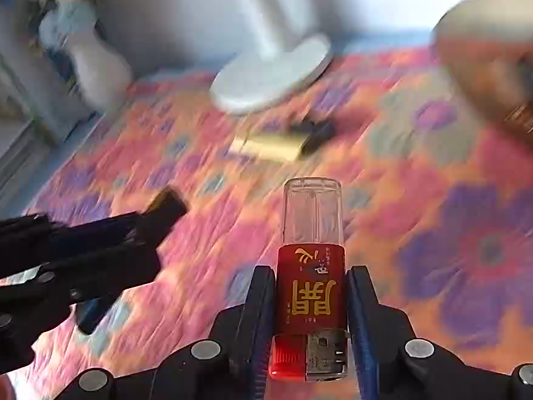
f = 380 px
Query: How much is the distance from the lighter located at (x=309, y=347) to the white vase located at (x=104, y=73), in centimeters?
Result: 60.5
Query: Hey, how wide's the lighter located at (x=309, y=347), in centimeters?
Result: 2.2
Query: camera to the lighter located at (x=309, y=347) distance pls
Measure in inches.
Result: 4.1
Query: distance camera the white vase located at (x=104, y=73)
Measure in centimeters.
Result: 54.7
